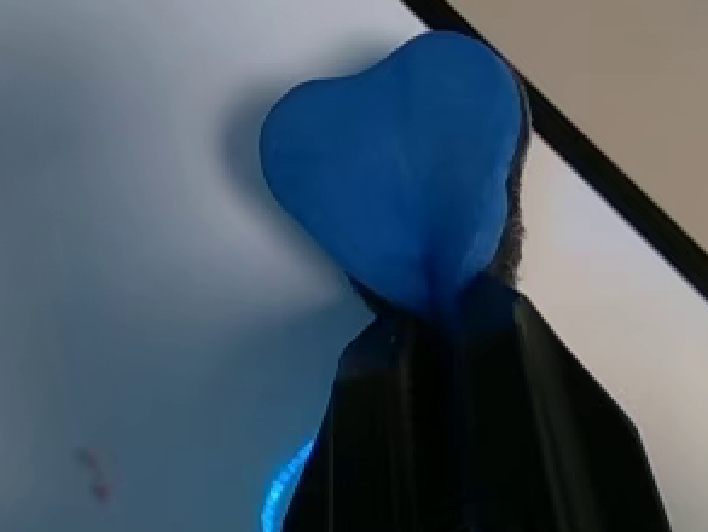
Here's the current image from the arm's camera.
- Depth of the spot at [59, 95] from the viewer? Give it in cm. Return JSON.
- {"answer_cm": 19.4}
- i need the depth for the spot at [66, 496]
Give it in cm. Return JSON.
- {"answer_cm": 18.8}
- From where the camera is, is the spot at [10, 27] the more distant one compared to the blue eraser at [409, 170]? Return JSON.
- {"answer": true}
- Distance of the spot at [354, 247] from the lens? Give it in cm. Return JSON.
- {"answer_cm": 13.6}
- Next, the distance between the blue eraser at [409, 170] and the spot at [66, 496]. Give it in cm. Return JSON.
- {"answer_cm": 9.9}
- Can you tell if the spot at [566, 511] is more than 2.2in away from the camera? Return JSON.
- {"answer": true}
